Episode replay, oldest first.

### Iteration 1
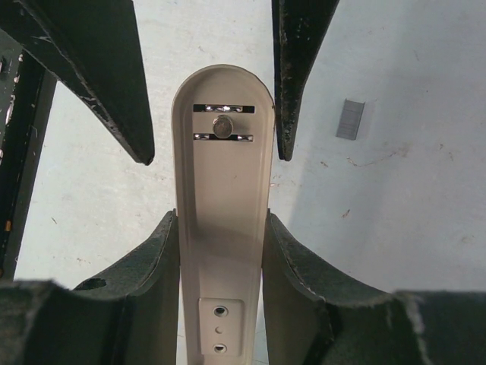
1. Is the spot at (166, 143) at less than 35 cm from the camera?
Yes
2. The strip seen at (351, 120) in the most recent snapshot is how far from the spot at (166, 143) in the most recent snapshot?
Somewhere around 13.4 cm.

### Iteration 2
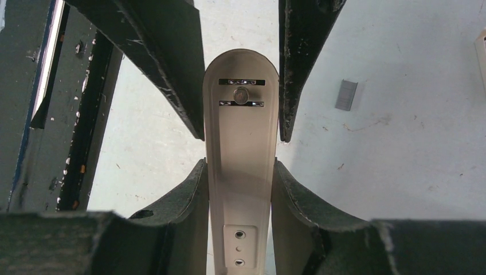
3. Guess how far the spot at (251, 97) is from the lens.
12.5 cm.
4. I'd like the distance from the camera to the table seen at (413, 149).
It's about 21.3 cm away.
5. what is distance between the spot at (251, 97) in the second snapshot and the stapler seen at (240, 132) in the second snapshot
Around 1.9 cm.
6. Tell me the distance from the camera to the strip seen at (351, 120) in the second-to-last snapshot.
Approximately 22.8 cm.
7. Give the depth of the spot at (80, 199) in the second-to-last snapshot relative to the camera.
It's roughly 25.5 cm from the lens.
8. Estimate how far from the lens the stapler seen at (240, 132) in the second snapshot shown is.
Estimated at 13.1 cm.
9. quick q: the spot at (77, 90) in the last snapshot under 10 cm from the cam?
No
